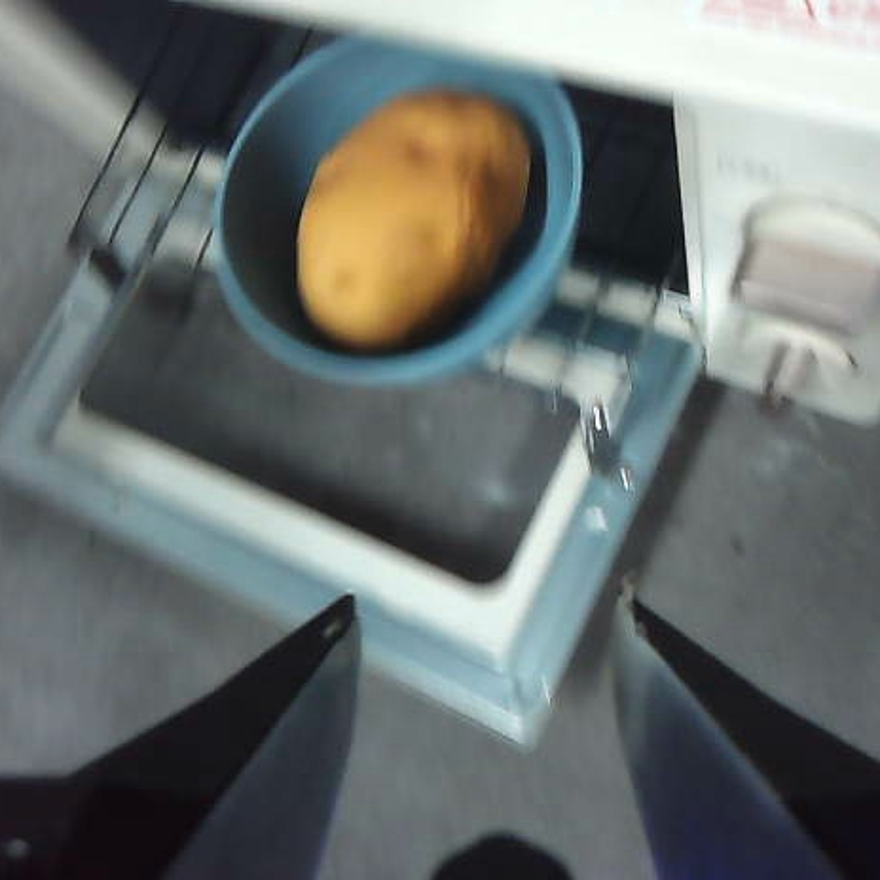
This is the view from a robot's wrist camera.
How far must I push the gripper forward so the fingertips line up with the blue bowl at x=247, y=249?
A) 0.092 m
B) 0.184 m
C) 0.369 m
B
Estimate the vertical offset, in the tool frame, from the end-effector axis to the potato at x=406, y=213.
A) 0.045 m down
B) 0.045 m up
B
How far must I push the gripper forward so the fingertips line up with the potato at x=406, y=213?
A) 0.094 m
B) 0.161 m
B
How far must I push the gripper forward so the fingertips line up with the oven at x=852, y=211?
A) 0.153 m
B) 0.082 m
B
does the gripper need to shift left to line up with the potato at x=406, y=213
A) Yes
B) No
A
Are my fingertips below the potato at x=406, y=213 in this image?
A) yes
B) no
A
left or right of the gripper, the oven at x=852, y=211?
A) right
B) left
A
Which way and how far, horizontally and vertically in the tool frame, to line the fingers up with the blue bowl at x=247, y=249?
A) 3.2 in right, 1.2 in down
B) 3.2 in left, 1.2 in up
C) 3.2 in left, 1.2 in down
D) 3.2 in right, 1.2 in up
B
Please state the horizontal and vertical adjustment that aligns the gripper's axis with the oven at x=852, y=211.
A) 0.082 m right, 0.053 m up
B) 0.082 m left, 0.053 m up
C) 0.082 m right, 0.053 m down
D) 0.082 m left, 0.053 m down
A
